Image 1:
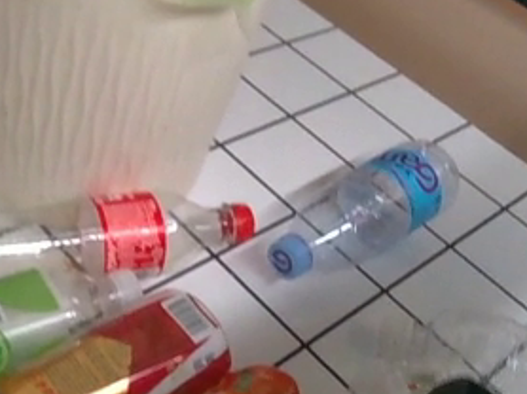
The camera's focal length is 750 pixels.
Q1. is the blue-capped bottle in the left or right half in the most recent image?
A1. Right

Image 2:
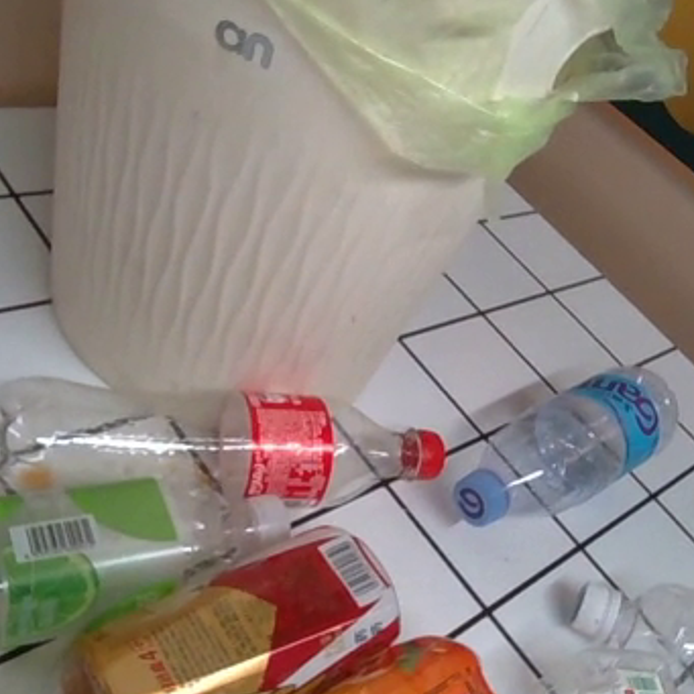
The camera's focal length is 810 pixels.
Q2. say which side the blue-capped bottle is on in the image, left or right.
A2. Right

